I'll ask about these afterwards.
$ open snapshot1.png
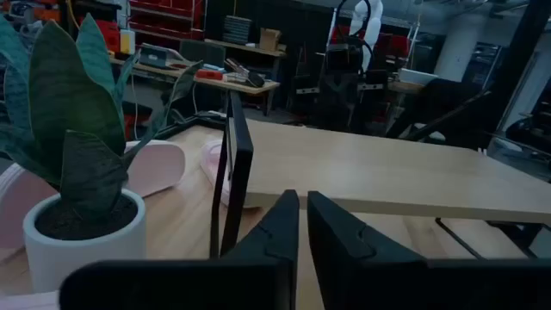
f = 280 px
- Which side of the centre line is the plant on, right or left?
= left
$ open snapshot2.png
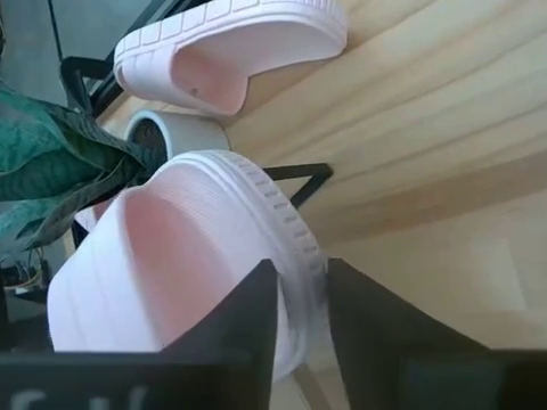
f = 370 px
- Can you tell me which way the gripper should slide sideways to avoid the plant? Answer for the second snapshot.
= right
